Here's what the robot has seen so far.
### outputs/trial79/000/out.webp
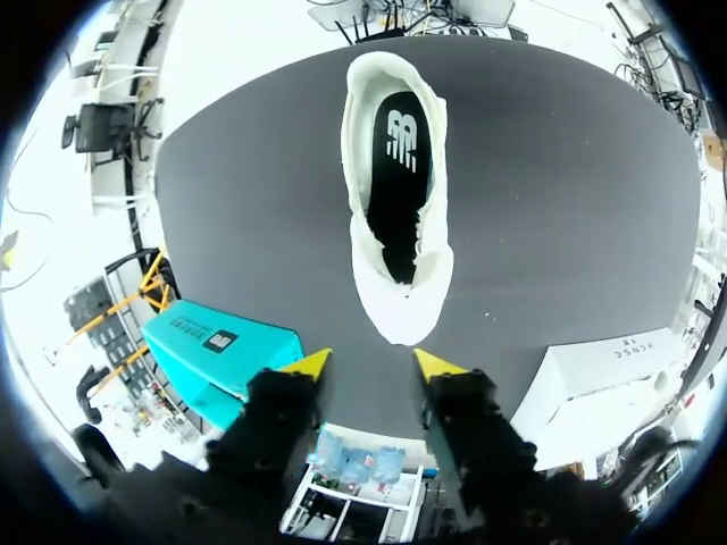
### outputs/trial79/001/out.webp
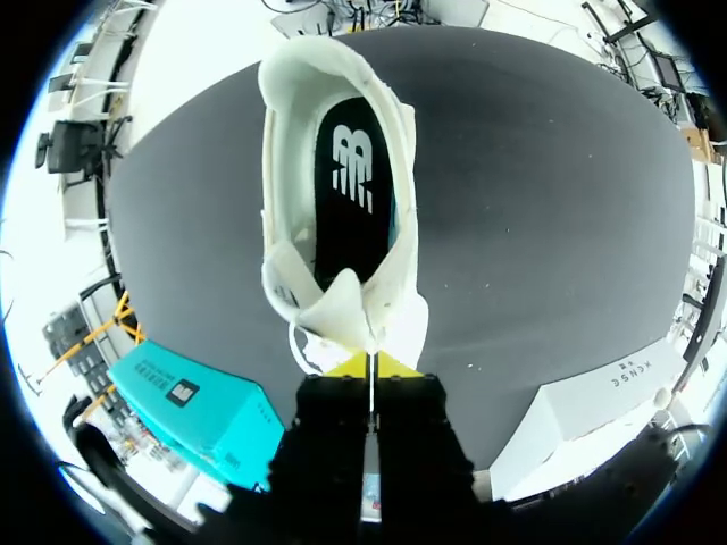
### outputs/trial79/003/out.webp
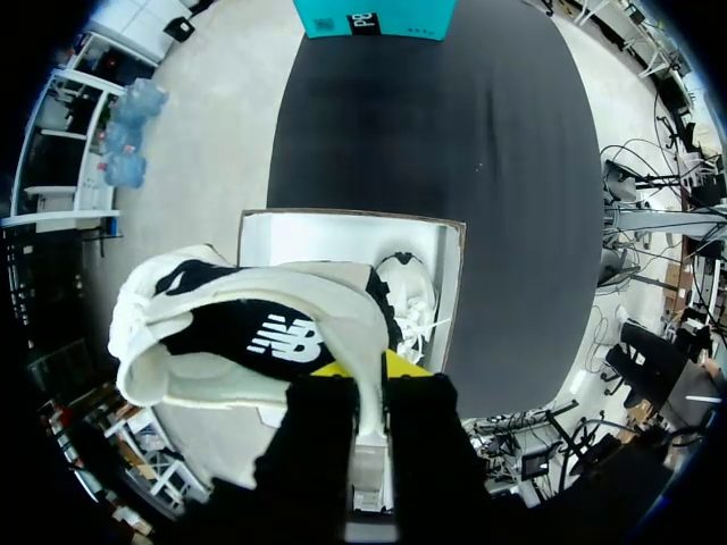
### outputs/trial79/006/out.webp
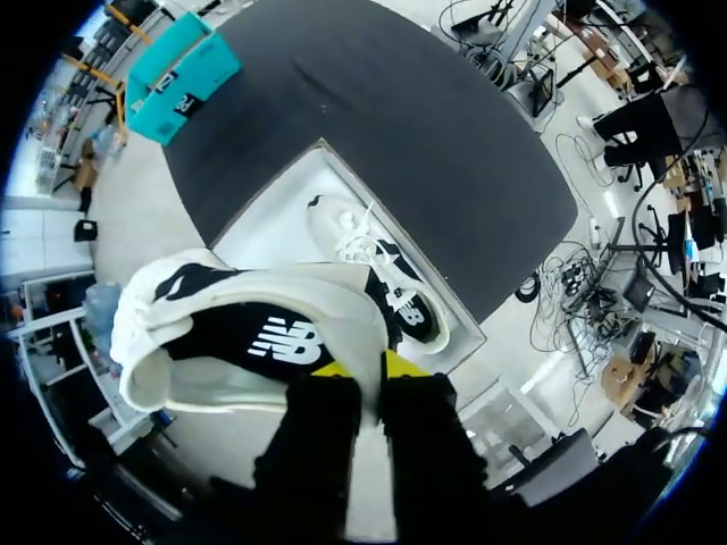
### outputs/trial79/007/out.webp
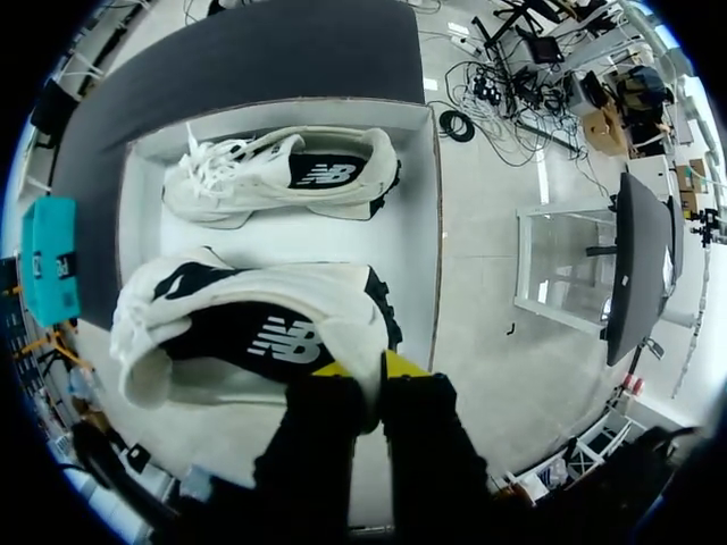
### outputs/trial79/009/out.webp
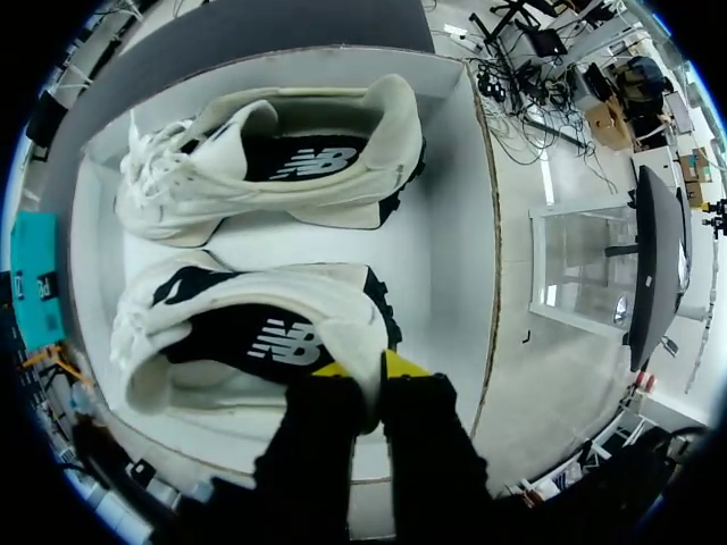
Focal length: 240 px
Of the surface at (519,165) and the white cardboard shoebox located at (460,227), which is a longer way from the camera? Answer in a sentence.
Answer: I think the surface at (519,165).
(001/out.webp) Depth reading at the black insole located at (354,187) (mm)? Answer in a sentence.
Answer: The camera is 149 mm from the black insole located at (354,187).
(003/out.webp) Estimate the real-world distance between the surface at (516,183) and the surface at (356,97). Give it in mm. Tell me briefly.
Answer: Best guess: 320 mm.
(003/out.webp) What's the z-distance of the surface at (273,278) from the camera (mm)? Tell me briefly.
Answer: 114 mm.
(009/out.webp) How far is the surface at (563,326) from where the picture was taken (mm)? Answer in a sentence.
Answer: I'd estimate 1183 mm.
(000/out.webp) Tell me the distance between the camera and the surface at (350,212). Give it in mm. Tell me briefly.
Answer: About 281 mm.
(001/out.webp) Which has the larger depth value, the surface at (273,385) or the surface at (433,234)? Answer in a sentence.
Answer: The surface at (273,385) is further away.
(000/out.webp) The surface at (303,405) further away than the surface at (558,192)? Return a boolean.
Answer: false
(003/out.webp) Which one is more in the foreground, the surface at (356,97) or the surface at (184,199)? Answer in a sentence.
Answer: Pretty sure it's the surface at (356,97).
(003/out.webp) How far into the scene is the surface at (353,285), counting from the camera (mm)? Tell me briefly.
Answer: About 145 mm.
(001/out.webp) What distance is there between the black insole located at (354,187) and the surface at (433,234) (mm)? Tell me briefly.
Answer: 82 mm or so.
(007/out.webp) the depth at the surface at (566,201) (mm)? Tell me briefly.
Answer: Looks like 1223 mm.
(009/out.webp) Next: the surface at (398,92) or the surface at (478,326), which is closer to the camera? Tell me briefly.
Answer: The surface at (398,92), I think.
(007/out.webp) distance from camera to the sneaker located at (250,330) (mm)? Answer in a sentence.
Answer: It's 137 mm away.
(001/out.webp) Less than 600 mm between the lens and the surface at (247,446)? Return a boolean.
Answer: true
